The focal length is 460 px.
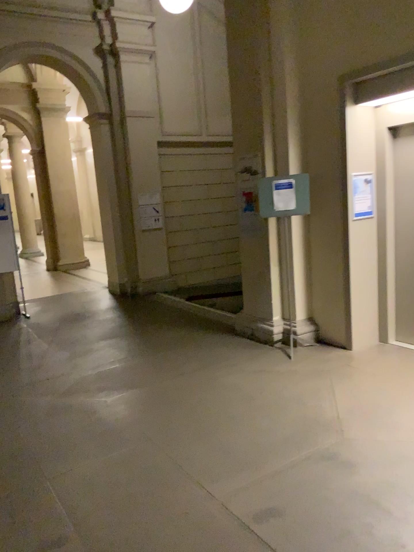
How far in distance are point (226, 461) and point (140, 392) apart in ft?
4.43

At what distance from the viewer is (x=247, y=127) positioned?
4.98 meters

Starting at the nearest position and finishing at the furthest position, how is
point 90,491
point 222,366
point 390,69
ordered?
1. point 90,491
2. point 390,69
3. point 222,366

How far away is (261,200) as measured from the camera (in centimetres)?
488

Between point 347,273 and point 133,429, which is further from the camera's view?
point 347,273

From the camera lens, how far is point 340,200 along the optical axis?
452 centimetres

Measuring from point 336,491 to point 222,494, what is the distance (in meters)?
0.63

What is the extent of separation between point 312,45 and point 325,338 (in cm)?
300

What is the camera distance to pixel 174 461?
2.93m

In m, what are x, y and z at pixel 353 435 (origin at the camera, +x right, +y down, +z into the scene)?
(0.98, 1.11, 3.05)

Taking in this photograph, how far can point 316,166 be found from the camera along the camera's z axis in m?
4.74

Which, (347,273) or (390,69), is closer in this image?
(390,69)

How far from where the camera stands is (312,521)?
2.31 m

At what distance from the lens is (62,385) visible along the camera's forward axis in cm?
427

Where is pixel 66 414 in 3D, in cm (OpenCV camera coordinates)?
(-113, 116, 370)

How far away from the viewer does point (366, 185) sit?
15.0 feet

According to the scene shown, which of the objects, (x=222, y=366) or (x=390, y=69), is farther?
(x=222, y=366)

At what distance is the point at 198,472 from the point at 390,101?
3674 millimetres

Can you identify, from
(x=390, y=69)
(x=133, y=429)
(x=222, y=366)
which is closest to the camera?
(x=133, y=429)

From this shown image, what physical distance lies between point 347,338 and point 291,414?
5.18 ft

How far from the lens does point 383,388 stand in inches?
146

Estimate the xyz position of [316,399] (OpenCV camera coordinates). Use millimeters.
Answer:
(880, 1023, 3627)

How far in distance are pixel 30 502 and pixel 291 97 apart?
166 inches
